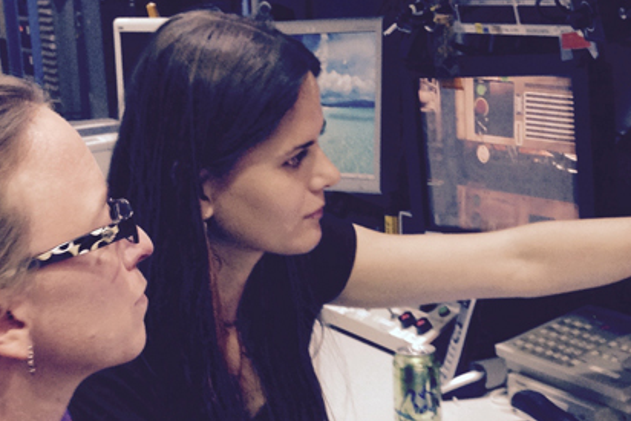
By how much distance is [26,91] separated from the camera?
107 centimetres

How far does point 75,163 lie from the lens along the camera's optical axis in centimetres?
103

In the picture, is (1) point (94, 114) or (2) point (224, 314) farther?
(1) point (94, 114)

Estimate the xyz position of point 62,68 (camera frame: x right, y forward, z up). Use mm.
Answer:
(-1162, 5407, 649)

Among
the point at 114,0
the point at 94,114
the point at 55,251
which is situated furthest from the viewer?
the point at 94,114

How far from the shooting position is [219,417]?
1.37 m

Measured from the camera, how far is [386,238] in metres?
1.68

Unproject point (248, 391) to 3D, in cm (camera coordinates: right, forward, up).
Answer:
(-9, 149, -24)

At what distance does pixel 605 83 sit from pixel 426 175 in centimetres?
50

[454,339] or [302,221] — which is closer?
[302,221]

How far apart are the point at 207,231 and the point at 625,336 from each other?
2.35ft

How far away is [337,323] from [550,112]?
69 centimetres

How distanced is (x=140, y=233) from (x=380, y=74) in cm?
128

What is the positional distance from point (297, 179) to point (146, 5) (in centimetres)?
196

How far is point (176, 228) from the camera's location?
1379 mm

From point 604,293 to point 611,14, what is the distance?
19.2 inches

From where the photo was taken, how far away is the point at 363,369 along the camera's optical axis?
2017mm

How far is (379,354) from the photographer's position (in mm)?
2107

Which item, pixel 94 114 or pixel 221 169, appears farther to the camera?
pixel 94 114

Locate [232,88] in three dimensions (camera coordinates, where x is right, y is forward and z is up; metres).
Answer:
(-0.10, 1.38, 0.14)

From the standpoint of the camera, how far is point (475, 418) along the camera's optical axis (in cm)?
173

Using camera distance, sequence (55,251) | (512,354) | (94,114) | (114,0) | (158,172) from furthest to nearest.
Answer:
1. (94,114)
2. (114,0)
3. (512,354)
4. (158,172)
5. (55,251)

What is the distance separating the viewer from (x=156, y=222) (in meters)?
1.38
